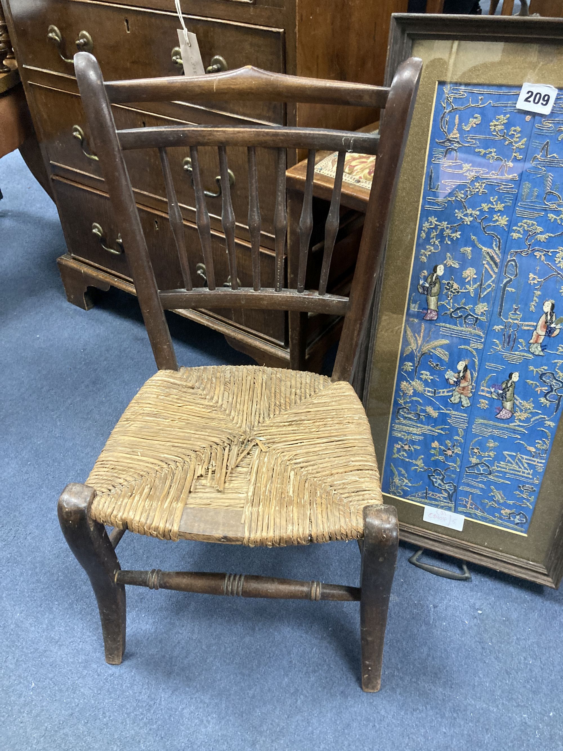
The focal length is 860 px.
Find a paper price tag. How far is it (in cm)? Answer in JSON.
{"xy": [190, 54], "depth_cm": 122.2}
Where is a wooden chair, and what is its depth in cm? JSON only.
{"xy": [243, 413], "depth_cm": 112.5}
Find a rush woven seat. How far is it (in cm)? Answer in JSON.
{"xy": [239, 456], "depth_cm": 106.2}
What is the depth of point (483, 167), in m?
1.05
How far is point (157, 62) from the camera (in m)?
1.35
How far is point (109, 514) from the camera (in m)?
0.99
